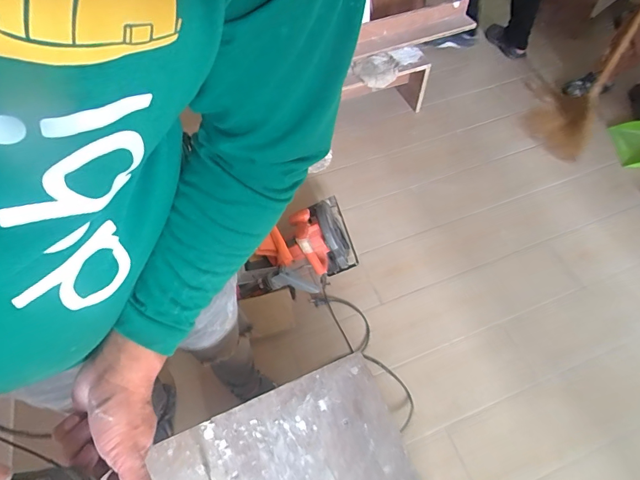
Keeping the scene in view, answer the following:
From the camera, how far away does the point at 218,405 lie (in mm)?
1111

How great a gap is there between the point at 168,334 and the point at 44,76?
260 millimetres

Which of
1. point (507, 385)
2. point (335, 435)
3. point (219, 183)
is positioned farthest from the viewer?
point (507, 385)

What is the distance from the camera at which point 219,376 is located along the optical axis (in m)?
1.049

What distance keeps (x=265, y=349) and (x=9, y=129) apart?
1.132 metres

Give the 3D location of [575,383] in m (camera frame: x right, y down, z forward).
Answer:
(0.703, 0.394, 1.059)

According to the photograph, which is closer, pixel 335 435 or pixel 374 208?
pixel 335 435

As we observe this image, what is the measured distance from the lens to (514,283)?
1.307 metres

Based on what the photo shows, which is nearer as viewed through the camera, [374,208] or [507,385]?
[507,385]

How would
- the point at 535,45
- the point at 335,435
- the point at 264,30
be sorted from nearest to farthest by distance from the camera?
the point at 264,30
the point at 335,435
the point at 535,45

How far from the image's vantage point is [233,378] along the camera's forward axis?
1045mm

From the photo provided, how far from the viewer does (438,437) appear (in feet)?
3.484

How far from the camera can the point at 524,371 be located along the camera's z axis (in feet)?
3.668

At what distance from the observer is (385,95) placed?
1.729 metres

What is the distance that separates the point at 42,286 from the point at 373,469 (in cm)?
46.0

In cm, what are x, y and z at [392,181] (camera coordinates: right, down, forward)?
(34.2, -27.4, 181.0)

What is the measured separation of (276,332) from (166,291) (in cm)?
90.5

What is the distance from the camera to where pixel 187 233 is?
34.6 centimetres

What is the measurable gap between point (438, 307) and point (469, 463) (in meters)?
0.495

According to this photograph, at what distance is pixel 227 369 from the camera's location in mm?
1048

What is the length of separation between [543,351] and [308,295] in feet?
2.372

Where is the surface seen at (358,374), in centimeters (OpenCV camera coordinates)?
(5.7, 19.9, 56.8)
